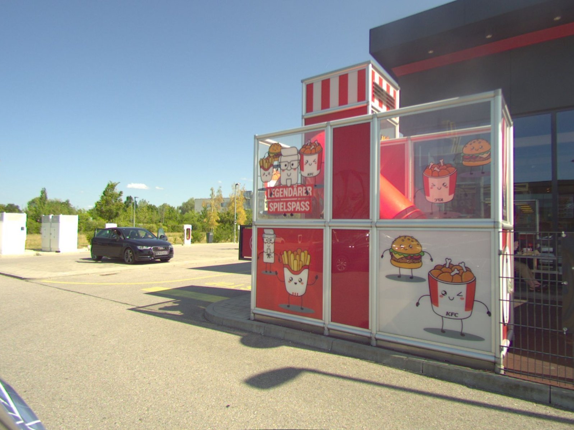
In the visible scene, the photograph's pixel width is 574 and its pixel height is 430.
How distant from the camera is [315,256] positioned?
14.3 ft

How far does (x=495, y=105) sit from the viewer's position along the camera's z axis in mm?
3502

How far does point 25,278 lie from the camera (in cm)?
967

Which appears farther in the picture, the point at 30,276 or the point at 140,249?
the point at 140,249

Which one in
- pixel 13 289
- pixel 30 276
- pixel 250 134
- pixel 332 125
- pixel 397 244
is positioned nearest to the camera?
pixel 397 244

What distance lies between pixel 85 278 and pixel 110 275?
739mm

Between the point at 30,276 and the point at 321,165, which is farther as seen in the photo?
the point at 30,276

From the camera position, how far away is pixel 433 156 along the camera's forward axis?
13.5 feet

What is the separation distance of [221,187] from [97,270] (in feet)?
177

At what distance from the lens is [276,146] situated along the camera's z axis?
483 centimetres

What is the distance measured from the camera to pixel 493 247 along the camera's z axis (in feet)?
10.8

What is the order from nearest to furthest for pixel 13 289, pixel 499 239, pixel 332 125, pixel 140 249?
pixel 499 239
pixel 332 125
pixel 13 289
pixel 140 249

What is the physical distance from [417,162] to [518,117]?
1268 mm

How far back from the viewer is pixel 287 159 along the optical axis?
15.6 ft

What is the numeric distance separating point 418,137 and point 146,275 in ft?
29.5

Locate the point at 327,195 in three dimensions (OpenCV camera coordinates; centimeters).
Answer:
(48, -23, 424)

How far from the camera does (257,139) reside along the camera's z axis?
5025 mm

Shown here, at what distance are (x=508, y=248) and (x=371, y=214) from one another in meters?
1.36

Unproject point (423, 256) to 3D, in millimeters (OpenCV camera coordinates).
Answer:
(1384, 404, 3609)

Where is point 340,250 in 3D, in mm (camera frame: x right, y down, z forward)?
(635, 405, 4208)

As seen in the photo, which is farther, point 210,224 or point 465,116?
point 210,224

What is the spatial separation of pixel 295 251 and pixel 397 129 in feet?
6.19

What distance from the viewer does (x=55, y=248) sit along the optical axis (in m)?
22.1
